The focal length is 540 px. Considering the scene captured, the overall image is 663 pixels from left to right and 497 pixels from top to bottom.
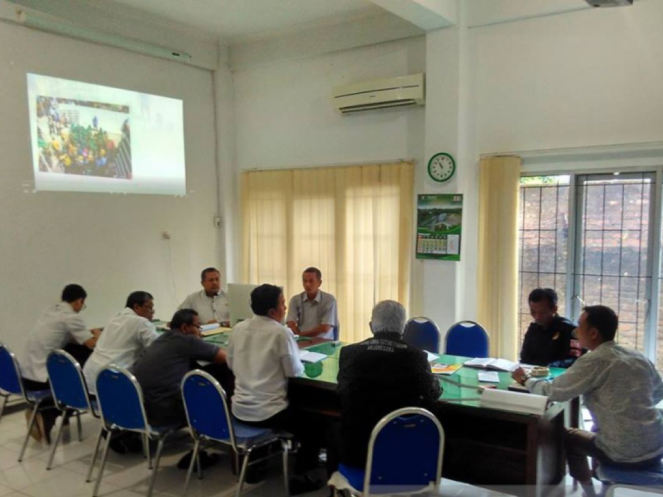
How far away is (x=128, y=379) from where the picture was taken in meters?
2.98

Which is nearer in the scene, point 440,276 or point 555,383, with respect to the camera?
point 555,383

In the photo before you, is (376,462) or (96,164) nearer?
(376,462)

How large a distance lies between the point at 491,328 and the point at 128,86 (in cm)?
429

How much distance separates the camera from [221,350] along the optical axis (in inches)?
138

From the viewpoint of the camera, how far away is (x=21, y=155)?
4.62 m

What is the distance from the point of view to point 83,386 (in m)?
3.36

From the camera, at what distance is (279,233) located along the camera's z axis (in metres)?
6.22

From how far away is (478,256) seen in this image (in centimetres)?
492

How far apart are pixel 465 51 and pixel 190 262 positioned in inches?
144

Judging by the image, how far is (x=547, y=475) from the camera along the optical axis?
2.78 meters

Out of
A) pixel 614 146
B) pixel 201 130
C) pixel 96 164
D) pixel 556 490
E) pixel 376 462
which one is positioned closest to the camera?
pixel 376 462

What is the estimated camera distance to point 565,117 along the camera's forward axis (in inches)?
176

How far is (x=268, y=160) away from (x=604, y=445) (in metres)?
4.69

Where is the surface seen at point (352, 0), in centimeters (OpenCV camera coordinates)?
(20, -233, 505)

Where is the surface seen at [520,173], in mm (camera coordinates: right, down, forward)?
(1658, -657, 4730)

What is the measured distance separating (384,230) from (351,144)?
1019 mm

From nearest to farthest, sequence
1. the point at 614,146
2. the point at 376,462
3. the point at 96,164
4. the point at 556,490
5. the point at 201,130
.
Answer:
the point at 376,462
the point at 556,490
the point at 614,146
the point at 96,164
the point at 201,130

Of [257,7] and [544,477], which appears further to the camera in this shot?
[257,7]

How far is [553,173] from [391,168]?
151cm

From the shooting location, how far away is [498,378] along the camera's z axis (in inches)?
121

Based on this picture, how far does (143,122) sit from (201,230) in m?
1.37

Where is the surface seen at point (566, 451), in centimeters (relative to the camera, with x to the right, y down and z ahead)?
(127, 110, 291)
